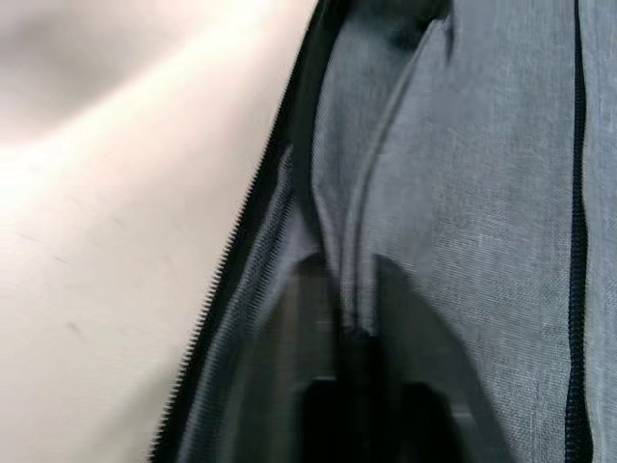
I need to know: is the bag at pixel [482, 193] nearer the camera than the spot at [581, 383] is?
no

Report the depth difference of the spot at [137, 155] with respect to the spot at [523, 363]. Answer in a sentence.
The distance from the camera to the spot at [137, 155] exceeds that to the spot at [523, 363] by 4 cm.

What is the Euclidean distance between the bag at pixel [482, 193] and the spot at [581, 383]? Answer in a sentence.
The distance of the bag at pixel [482, 193] from the spot at [581, 383] is about 6 cm.

